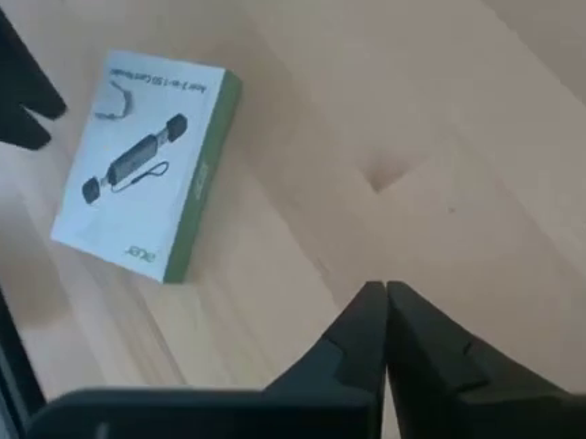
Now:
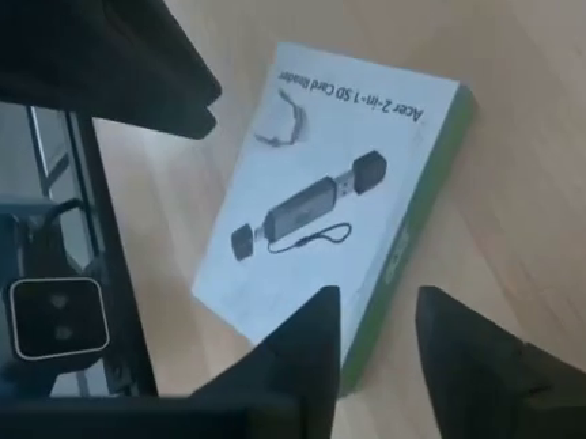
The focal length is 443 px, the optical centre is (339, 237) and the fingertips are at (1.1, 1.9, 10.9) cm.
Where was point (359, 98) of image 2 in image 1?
[167, 82]
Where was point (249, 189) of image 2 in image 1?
[93, 153]
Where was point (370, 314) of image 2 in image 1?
[186, 219]
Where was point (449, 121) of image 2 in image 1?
[222, 91]
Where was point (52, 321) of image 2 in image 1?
out of view
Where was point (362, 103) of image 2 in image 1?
[169, 86]
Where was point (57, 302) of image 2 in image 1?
out of view
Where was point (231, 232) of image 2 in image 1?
[81, 185]
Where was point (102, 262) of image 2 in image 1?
out of view
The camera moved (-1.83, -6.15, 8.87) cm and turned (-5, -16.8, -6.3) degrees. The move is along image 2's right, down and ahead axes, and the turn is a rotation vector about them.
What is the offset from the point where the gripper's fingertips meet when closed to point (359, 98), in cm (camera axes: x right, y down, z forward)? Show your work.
Match in image 1: (167, 82)
Lens distortion: small
Without the rotation = (167, 82) rotated by (5, 16.8, 6.3) degrees = (320, 37)
Shift in y = 37 - 98 = -61 px
Pixels from centre = 37 - 237 = -200 px
Depth = (focal length × move down - pixels from centre × move ahead) / shift = (443 × (-6.15) - (-200) × 8.87) / (-61) = (-2724.45 - (-1774)) / (-61) = -950.45 / (-61) = 15.6 cm
Right of the camera = (x - centre x) × depth / focal length = (359 - 339) × 15.6 / 443 = 0.7 cm
Down from the camera = (y - centre y) × depth / focal length = (98 - 237) × 15.6 / 443 = -4.9 cm
Offset = (right, down, depth) - fingertips = (0.7, -4.9, 15.6) - (1.1, 1.9, 10.9) = (-0.4, -6.8, 4.7) cm
Between the fingers? no
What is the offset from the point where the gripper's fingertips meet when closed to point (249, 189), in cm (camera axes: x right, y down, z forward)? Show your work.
Match in image 1: (93, 153)
Lens distortion: small
Without the rotation = (93, 153) rotated by (5, 16.8, 6.3) degrees = (251, 105)
Shift in y = 105 - 189 = -84 px
Pixels from centre = 105 - 237 = -132 px
Depth = (focal length × move down - pixels from centre × move ahead) / shift = (443 × (-6.15) - (-132) × 8.87) / (-84) = (-2724.45 - (-1170.84)) / (-84) = -1553.61 / (-84) = 18.5 cm
Right of the camera = (x - centre x) × depth / focal length = (249 - 339) × 18.5 / 443 = -3.8 cm
Down from the camera = (y - centre y) × depth / focal length = (189 - 237) × 18.5 / 443 = -2.0 cm
Offset = (right, down, depth) - fingertips = (-3.8, -2.0, 18.5) - (1.1, 1.9, 10.9) = (-4.9, -3.9, 7.6) cm
Between the fingers? no
